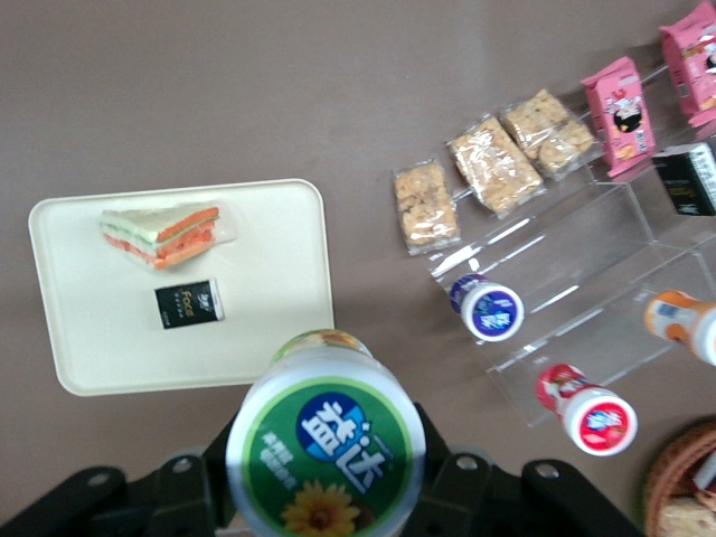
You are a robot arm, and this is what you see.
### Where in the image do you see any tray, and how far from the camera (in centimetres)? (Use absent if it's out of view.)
column 78, row 337, 57.6 cm

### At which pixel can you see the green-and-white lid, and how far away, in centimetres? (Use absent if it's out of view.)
column 326, row 446, 11.5 cm

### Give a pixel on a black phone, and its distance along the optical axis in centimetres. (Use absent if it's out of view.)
absent

